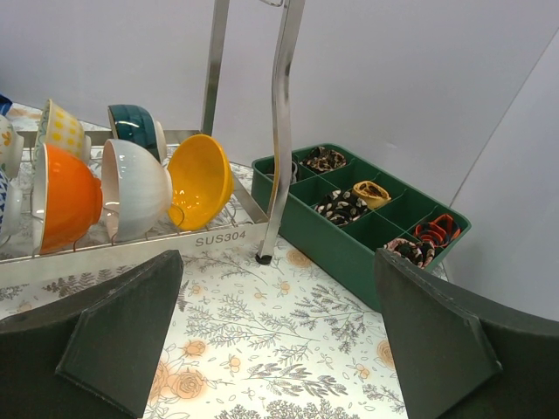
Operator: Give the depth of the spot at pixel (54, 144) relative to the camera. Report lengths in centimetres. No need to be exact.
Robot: 41
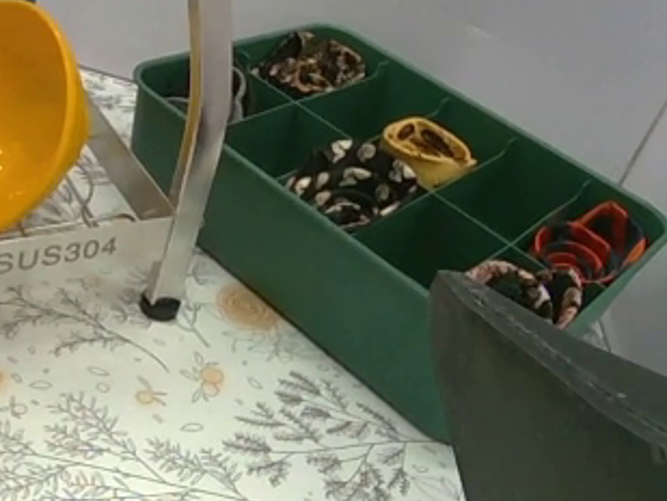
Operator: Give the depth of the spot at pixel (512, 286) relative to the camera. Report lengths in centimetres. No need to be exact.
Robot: 51
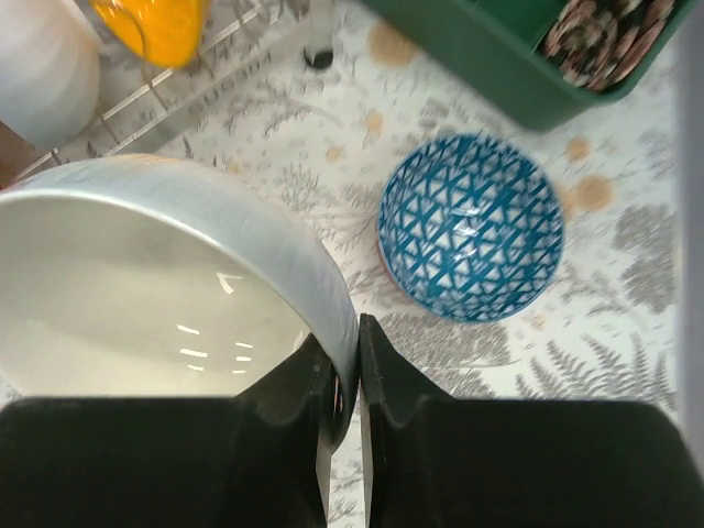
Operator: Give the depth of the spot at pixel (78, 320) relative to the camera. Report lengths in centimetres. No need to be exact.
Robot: 15
